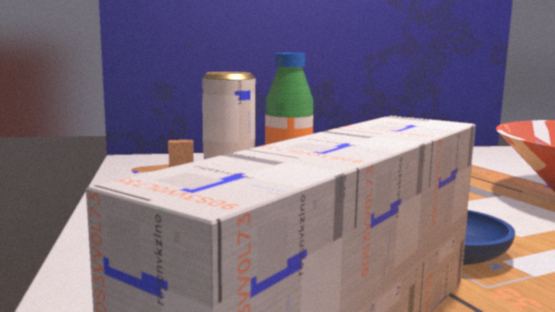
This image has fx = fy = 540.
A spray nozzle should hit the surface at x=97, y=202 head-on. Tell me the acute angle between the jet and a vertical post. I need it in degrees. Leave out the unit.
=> 90
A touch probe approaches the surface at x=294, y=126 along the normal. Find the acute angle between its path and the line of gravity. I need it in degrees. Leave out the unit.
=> 90
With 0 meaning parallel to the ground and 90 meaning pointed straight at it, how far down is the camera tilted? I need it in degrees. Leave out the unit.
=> 12
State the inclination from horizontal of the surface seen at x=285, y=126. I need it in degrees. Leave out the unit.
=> 90
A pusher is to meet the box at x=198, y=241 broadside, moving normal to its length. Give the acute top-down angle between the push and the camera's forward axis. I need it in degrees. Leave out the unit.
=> 54
